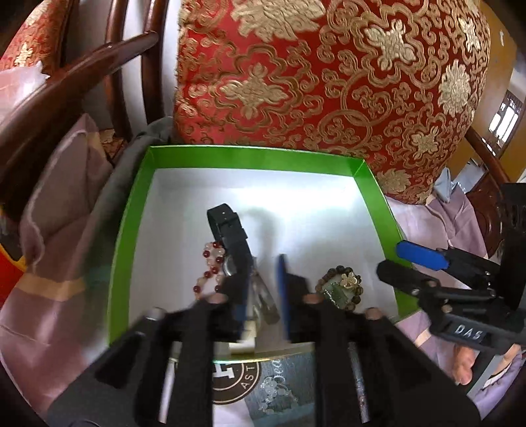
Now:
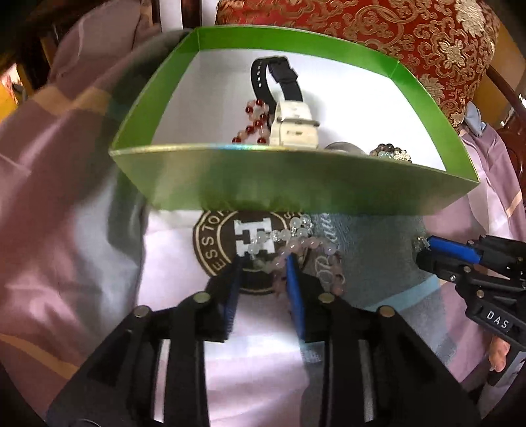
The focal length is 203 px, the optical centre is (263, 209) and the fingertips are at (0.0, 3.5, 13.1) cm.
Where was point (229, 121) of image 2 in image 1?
[188, 265]
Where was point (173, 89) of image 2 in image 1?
[137, 229]
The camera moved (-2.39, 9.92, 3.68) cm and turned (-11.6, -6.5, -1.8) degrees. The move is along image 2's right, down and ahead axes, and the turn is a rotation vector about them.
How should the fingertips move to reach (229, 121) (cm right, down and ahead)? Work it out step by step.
Match in image 1: (188, 265)
Lens distortion: too large to triangulate
Depth by eye ≈ 18.6 cm
Right of the camera ≈ -3.3 cm
Down from the camera ≈ -8.8 cm
From the fingertips = (right, down, depth) - fingertips = (-3.3, -8.8, 18.6) - (0.0, 3.5, 13.1) = (-3.3, -12.3, 5.5) cm
If I closed now, would that point be between the fingertips? no
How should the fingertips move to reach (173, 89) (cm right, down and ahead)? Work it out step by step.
Match in image 1: (137, 229)
Lens distortion: too large to triangulate
Depth by eye ≈ 14.6 cm
Right of the camera ≈ -8.1 cm
Down from the camera ≈ -10.8 cm
From the fingertips = (right, down, depth) - fingertips = (-8.1, -10.8, 14.6) - (0.0, 3.5, 13.1) = (-8.1, -14.3, 1.5) cm
If I closed now, would that point be between the fingertips? no
